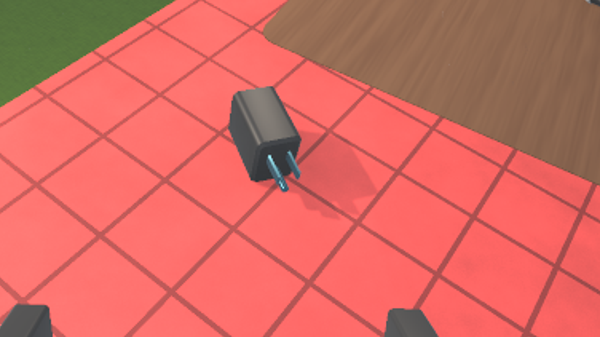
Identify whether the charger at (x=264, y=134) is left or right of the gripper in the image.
right
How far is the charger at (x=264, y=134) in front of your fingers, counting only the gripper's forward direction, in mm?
about 200 millimeters
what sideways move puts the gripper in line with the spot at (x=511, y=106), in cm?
21.6 centimeters to the right
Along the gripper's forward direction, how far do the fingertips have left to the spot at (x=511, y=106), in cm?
about 29.3 centimeters
